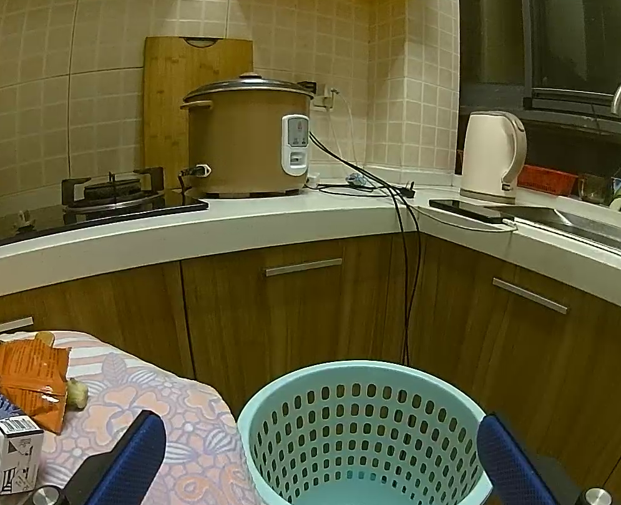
depth of pixel [593, 365]:
43 centimeters.
pixel [272, 400] to pixel [419, 230] straight line:
44 centimeters.
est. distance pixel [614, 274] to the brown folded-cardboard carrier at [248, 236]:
Not in view.
